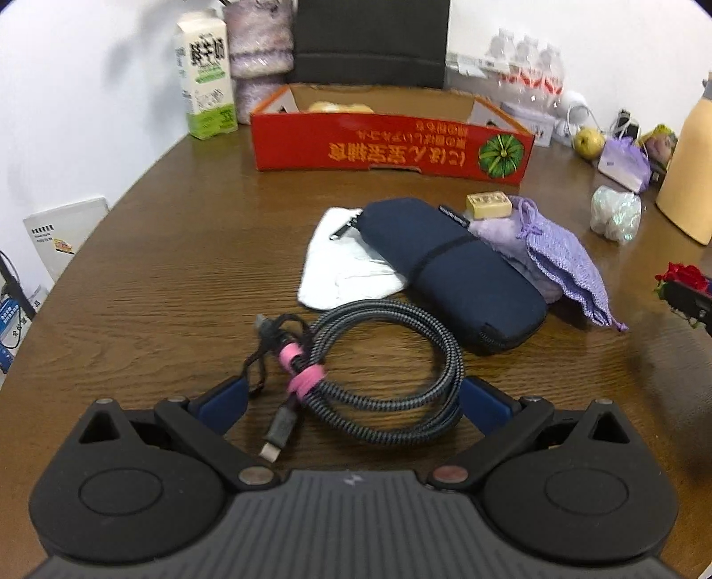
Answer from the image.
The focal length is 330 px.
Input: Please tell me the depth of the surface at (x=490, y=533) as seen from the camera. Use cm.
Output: Looks like 4.1 cm.
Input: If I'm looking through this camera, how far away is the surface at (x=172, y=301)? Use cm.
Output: It's 21.0 cm away.
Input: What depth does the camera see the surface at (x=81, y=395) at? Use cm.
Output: 15.0 cm.
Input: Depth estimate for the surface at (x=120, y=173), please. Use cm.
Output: Approximately 64.5 cm.
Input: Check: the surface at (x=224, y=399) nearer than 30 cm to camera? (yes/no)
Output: Yes
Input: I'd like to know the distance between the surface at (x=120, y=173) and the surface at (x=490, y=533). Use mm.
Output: About 930 mm.
